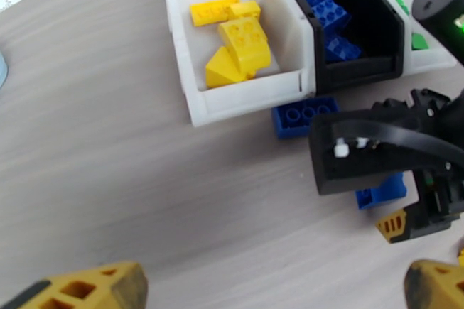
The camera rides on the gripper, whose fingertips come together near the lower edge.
10 cm forward along the gripper axis — would that still leave it short of the blue brick at [292, 118]? Answer yes or no.
Yes
what's the in-plane offset to the yellow brick at [244, 38] from the tool tip's line
Just 2.3 cm to the left and 4.5 cm up.
Given the gripper's current pointing direction, how far ahead of the fingertips is the yellow brick at [244, 38]?
Something like 22.9 cm.
Measure the sideways offset of the blue brick at [292, 118] from the jaws.
For the blue brick at [292, 118]: 2.3 cm to the right.
